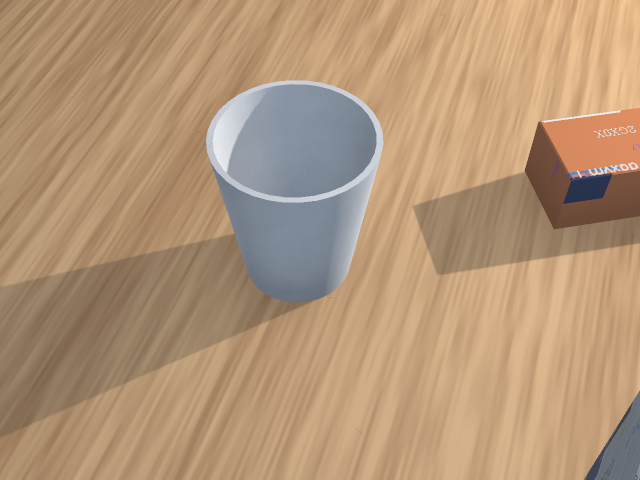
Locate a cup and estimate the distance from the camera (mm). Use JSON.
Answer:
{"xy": [295, 161], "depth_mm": 423}

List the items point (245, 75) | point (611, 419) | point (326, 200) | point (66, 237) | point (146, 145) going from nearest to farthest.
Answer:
point (326, 200)
point (611, 419)
point (66, 237)
point (146, 145)
point (245, 75)

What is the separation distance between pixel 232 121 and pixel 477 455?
0.632ft

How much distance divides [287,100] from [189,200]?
101 mm

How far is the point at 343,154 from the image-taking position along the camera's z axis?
1.338 feet

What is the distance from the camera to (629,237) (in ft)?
1.47

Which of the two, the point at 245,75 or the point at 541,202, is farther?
the point at 245,75

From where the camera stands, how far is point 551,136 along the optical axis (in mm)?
441

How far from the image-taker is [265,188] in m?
0.43

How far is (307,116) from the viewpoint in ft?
1.32

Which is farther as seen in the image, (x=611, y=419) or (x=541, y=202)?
(x=541, y=202)

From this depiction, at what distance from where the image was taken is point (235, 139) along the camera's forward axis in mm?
393

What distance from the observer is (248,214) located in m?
0.36

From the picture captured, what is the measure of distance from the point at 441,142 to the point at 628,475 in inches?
14.05

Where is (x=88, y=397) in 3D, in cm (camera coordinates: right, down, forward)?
(-11.0, 7.5, 38.4)

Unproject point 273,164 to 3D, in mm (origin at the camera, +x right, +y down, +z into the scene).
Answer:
(-24, -39, 421)

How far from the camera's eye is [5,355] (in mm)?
398

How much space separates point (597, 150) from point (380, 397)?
179 millimetres
